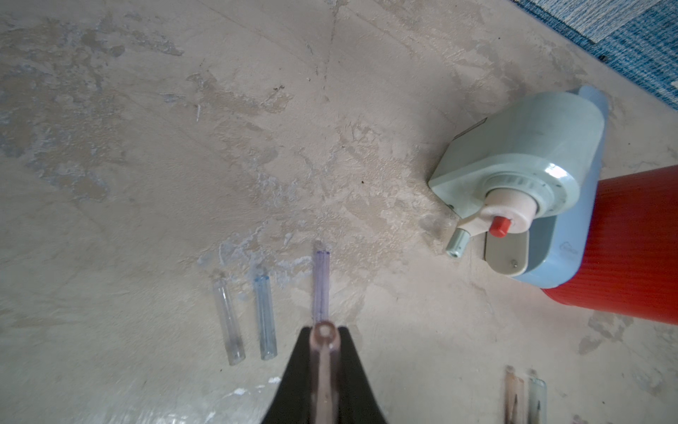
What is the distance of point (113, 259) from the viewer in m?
0.14

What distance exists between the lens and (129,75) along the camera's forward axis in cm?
16.0

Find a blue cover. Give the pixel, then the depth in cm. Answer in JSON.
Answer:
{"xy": [265, 319], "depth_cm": 15.6}

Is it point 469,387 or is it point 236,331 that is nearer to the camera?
point 236,331

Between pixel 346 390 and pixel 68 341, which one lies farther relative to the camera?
pixel 68 341

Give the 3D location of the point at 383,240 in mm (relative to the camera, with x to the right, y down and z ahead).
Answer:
(44, 25, 187)

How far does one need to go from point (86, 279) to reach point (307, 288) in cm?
12.8

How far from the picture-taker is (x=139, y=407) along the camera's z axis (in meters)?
0.13

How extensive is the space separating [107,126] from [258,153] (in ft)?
0.31

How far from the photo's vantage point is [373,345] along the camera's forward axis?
0.560 ft

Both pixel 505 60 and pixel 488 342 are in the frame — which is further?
pixel 505 60

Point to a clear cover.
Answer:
[228, 322]

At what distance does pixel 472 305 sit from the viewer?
0.646 ft

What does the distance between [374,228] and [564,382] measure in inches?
8.51

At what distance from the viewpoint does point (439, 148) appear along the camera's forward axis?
21.7 cm

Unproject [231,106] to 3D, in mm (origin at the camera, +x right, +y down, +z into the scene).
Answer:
(-71, -68, 174)

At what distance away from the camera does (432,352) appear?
18.1cm

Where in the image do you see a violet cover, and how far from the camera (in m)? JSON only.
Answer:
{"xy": [321, 286], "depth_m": 0.167}

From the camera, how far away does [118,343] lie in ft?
0.44

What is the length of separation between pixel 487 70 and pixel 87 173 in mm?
355

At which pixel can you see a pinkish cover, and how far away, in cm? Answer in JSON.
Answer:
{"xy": [324, 370], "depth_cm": 7.0}
